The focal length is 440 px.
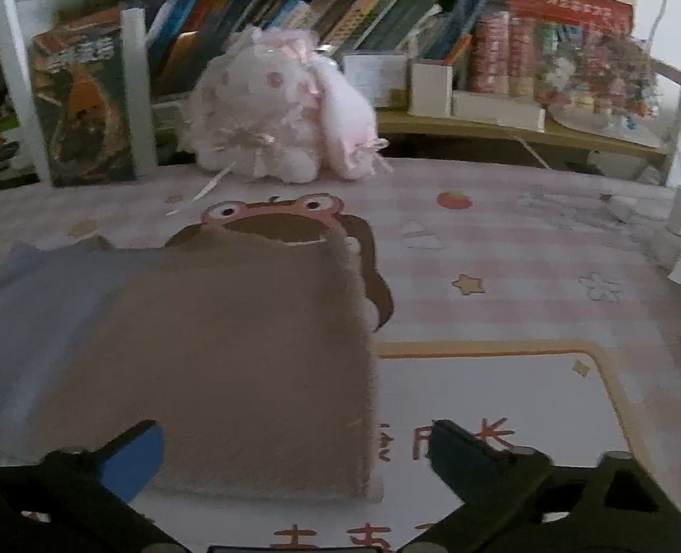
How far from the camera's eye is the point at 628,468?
0.071 m

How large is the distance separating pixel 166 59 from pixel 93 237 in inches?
12.24

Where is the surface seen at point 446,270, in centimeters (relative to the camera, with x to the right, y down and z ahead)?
(8.7, -0.6, 35.9)

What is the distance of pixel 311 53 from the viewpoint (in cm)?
44.0

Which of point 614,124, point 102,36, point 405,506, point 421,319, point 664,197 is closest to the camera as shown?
point 405,506

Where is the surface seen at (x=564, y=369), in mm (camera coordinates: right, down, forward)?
(155, 59, 273)

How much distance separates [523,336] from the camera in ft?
0.981

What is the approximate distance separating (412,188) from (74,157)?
17.31 inches

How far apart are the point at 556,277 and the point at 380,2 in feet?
1.342

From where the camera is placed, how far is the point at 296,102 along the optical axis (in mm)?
430

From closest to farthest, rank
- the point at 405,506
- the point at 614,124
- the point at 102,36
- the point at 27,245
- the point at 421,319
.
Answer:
the point at 405,506
the point at 421,319
the point at 27,245
the point at 102,36
the point at 614,124

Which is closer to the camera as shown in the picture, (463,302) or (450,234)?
(463,302)

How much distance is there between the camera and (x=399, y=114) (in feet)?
1.823

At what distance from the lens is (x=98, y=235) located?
1.276ft

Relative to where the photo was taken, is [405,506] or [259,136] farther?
[259,136]

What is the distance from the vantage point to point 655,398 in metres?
0.248

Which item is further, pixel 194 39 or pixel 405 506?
pixel 194 39

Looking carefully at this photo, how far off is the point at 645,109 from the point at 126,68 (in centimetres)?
69.9

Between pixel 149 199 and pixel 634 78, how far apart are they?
2.159 feet

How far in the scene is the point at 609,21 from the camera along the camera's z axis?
0.474 meters

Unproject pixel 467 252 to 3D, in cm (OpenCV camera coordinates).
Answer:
(11.1, -2.2, 37.8)

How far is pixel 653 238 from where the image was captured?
15.08 inches

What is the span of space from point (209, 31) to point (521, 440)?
593 mm
